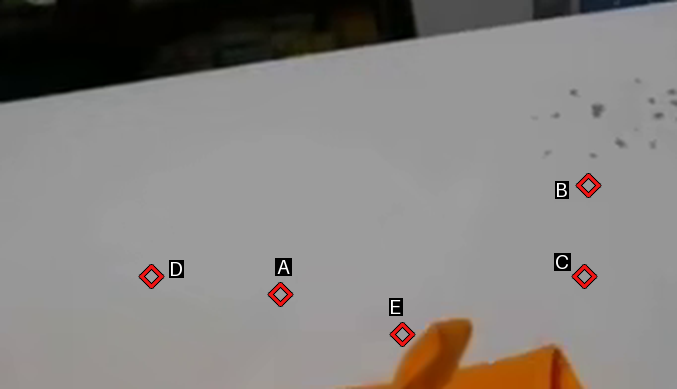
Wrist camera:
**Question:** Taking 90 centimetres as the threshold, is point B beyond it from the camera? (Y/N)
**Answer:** N.

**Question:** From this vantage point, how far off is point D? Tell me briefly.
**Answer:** Its depth is about 45.7 centimetres.

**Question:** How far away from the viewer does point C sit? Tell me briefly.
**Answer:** 36.1 centimetres from the camera.

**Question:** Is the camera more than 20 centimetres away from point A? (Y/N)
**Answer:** Y.

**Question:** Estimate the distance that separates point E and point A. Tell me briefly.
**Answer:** Best guess: 8.8 centimetres.

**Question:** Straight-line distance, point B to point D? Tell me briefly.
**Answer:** ~30.2 centimetres

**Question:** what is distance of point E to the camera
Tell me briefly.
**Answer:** Roughly 36.3 centimetres.

